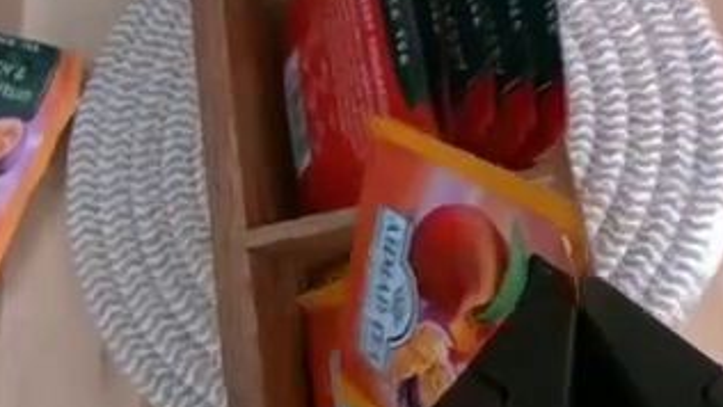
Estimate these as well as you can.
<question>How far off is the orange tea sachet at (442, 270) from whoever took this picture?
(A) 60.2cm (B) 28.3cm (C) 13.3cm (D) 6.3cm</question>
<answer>C</answer>
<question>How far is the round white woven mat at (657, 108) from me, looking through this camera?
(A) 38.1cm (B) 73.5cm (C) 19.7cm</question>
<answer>C</answer>
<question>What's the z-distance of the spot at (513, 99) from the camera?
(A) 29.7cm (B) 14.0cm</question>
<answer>B</answer>
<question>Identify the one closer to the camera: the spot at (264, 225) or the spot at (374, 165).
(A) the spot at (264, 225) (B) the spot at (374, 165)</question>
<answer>B</answer>
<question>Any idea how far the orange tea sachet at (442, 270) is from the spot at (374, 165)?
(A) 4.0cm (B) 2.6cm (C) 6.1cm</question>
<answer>B</answer>
